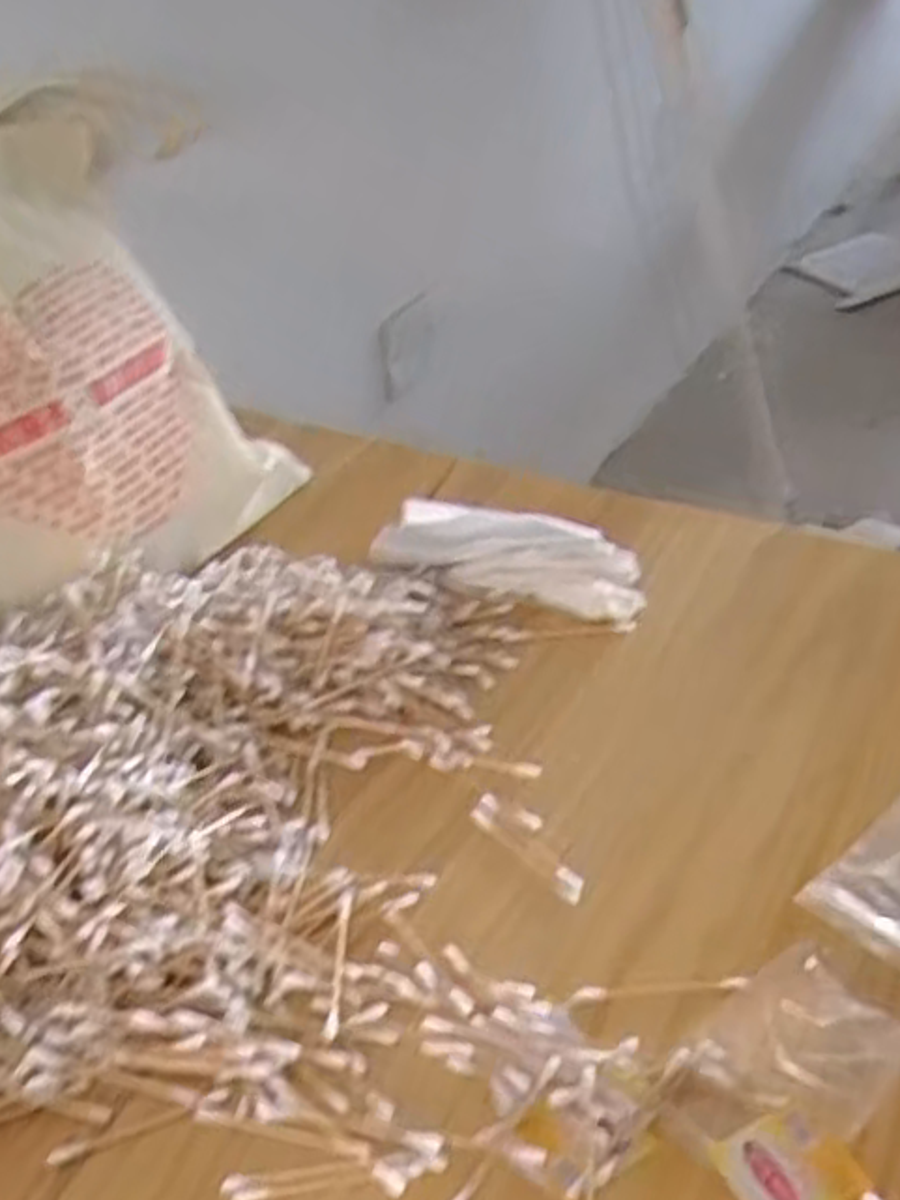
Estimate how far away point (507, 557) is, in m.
0.707
